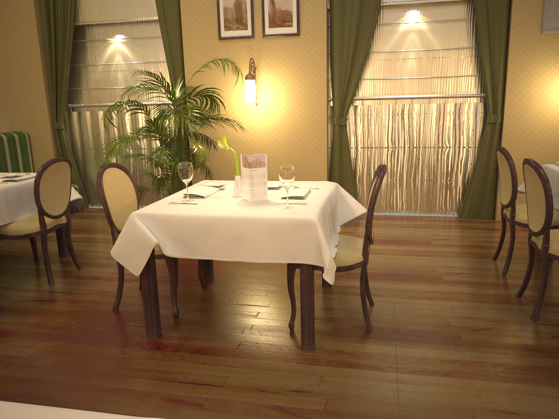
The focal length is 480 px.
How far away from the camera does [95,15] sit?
229 inches

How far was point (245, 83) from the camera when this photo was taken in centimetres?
520

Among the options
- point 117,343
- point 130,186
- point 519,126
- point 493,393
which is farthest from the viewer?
point 519,126

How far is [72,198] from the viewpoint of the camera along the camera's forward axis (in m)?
4.10

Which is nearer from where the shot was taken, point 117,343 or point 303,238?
point 303,238

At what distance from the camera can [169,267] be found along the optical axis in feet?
9.80

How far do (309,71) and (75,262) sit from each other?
3105 mm

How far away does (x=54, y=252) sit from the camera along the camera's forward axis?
4.51 metres

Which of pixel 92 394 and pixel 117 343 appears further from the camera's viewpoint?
pixel 117 343

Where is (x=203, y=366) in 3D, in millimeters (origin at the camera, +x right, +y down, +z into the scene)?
(-390, 810, 2499)

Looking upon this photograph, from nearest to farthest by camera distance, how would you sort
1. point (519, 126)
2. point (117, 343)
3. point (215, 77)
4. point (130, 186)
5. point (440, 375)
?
point (440, 375), point (117, 343), point (130, 186), point (519, 126), point (215, 77)

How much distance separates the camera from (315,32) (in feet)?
17.1

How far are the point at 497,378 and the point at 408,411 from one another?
1.78 ft

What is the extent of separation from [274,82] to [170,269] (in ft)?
10.1

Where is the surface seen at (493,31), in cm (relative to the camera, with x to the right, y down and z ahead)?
(216, -180, 488)

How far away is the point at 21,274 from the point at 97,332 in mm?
1459

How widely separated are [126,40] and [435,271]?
454cm

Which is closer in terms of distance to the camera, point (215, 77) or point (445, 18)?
point (445, 18)

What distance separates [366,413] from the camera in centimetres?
209

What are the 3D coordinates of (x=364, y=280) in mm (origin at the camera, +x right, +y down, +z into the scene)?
(492, 413, 2808)

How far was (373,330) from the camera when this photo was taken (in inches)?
112

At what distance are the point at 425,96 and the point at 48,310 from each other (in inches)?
166

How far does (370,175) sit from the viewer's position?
5616 millimetres
